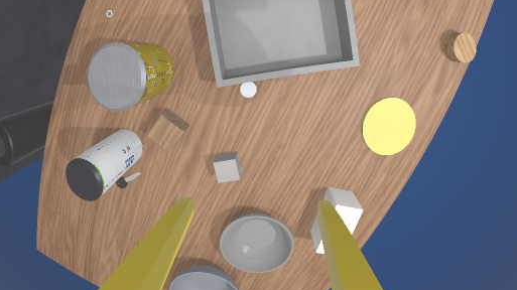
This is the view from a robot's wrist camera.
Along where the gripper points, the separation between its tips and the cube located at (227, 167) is 0.263 metres.
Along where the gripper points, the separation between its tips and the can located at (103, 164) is 0.172 metres.
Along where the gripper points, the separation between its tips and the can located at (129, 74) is 0.180 metres.
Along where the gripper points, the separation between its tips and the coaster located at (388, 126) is 0.301 metres.
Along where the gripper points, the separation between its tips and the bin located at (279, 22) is 0.295 metres.
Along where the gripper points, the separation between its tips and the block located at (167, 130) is 0.252 metres.
